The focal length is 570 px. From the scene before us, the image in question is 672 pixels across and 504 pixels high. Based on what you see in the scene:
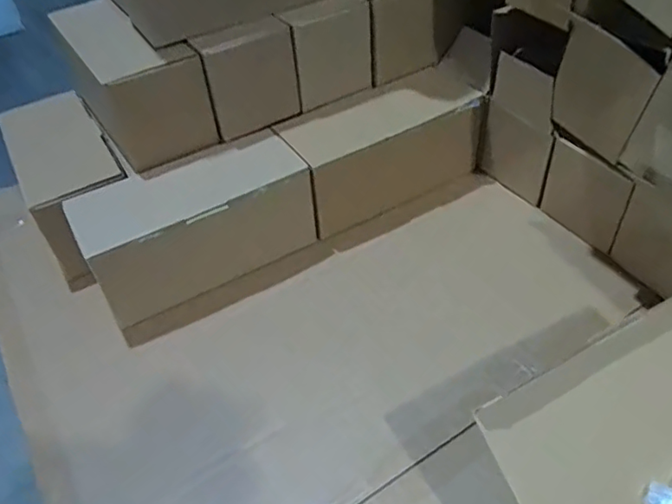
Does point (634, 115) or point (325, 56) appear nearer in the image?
point (634, 115)

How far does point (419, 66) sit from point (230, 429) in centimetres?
45.7

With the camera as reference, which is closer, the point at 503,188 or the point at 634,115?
the point at 634,115

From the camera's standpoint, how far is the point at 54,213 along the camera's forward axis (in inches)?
21.90

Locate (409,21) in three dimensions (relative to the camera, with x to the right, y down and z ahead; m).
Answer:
(0.081, -0.256, 0.634)

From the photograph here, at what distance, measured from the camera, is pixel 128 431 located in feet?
1.541

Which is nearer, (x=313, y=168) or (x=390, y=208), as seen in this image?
(x=313, y=168)

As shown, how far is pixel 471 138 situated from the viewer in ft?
2.132

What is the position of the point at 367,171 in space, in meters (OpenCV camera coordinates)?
(0.033, -0.084, 0.596)

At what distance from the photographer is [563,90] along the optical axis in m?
0.538

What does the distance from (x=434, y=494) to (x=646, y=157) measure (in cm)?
33.2

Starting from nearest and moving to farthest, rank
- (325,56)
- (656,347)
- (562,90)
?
(656,347)
(562,90)
(325,56)

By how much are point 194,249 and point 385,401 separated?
0.738 ft

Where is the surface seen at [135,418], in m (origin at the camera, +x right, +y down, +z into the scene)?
(-0.167, 0.139, 0.477)

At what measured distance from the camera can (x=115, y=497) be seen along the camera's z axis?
1.426 feet

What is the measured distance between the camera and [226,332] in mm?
538

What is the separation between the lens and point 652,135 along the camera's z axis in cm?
47.5

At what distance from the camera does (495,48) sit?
592 millimetres

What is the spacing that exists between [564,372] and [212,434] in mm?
281

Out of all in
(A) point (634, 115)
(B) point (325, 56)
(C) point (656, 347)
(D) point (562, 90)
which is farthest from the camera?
(B) point (325, 56)

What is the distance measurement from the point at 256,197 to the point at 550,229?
0.316m

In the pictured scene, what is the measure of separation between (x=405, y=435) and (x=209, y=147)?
0.351 m

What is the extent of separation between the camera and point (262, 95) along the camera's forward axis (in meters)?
0.625
